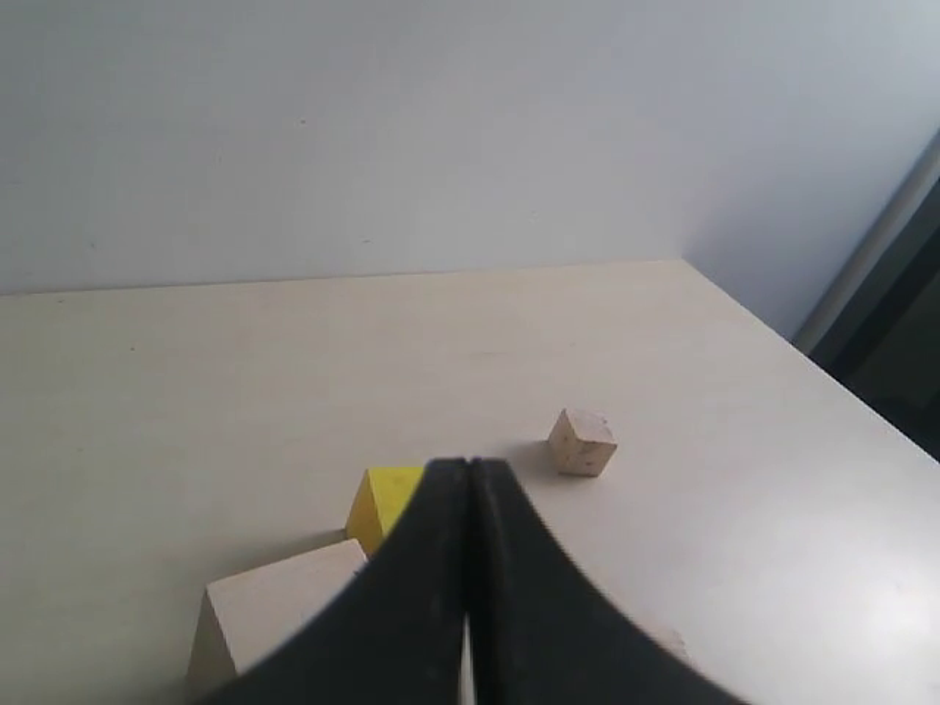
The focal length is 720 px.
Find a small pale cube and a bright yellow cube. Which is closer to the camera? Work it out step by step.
Small pale cube: pixel (582, 444), depth ≈ 59.4 cm
Bright yellow cube: pixel (384, 503), depth ≈ 44.0 cm
Compare the depths: 44.0 < 59.4
Closer: bright yellow cube
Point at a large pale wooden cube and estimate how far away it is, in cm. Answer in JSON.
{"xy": [272, 608], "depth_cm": 34.5}
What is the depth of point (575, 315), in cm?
84.3
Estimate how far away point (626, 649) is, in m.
0.067
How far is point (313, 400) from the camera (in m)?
0.590
